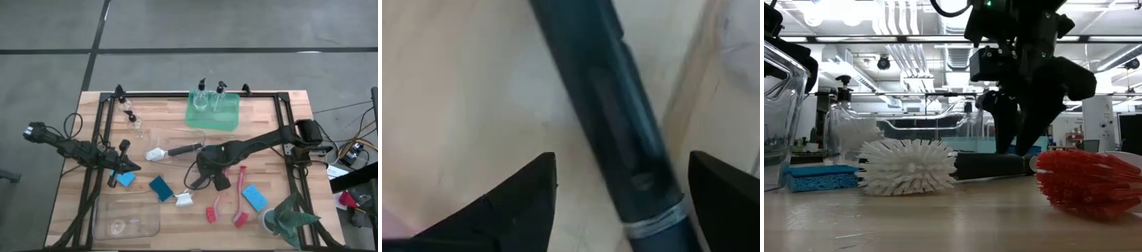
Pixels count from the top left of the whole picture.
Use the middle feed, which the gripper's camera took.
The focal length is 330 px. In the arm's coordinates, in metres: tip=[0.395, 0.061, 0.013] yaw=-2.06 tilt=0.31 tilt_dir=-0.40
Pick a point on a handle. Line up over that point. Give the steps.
Handle: pixel (600, 126)
Where the gripper would land: (627, 161)
Error right in the image ≈ -0.011 m
Error up in the image ≈ 0.014 m
Image right, in the arm's axes = (cos(yaw), sin(yaw)) = (cos(-2.06), sin(-2.06)) = (-0.470, -0.883)
Image up, in the arm's axes = (-sin(yaw), cos(yaw)) = (0.883, -0.470)
Move = error right · image right + error up · image up = -0.011 · (-0.470, -0.883) + 0.014 · (0.883, -0.470) = (0.018, 0.003) m
Goal = tip + move = (0.395, 0.061) + (0.018, 0.003) = (0.413, 0.064) m
Length of the move = √(0.018² + 0.003²) = 0.018 m
Lined up to begin with (within 0.02 m)? 0.018 < 0.02, so yes
